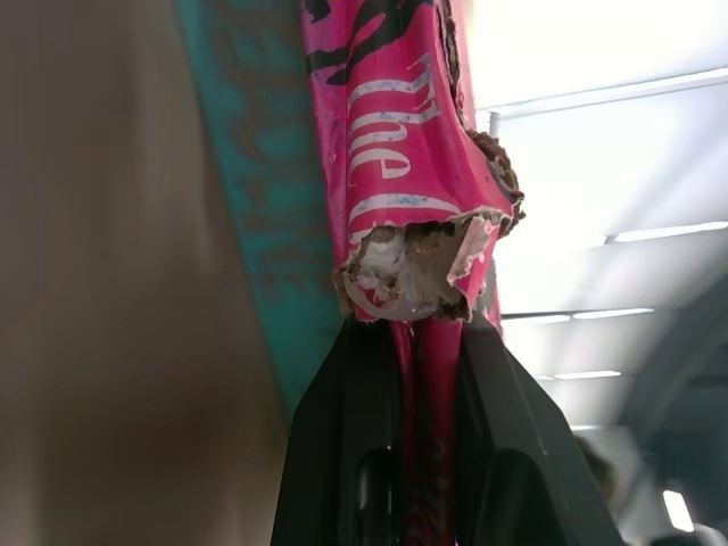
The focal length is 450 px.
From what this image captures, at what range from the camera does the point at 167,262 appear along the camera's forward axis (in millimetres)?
88

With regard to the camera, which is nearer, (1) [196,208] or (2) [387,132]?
(2) [387,132]

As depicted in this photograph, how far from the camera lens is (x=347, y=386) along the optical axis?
0.065 m

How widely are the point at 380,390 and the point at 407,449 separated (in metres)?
0.018

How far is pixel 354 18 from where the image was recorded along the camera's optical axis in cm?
8.2

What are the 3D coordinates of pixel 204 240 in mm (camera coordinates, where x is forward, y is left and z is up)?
(97, 35, 7)

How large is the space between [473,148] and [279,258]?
0.049 meters

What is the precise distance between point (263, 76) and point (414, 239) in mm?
61

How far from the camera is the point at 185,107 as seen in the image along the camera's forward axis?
98 mm

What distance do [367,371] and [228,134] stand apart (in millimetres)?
69

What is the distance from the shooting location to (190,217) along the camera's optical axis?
3.71 inches

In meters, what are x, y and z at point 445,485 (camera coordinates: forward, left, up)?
(0.071, -0.013, -0.034)

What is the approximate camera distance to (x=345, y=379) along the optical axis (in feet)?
0.215

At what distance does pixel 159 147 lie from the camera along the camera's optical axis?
9.0cm

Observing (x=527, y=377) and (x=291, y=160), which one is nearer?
(x=527, y=377)

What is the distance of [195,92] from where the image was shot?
0.332ft

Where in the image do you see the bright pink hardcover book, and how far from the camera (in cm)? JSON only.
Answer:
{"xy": [393, 149], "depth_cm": 7.3}
